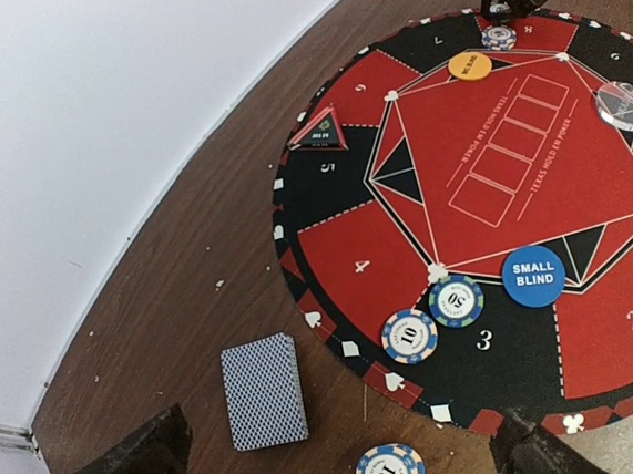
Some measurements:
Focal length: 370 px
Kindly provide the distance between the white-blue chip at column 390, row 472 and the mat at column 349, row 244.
18.5 centimeters
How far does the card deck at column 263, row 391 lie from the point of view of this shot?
27.2 centimeters
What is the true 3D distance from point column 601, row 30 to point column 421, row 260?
37.4 centimeters
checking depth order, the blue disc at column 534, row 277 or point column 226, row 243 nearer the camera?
the blue disc at column 534, row 277
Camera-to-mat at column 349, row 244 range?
31.7 centimeters
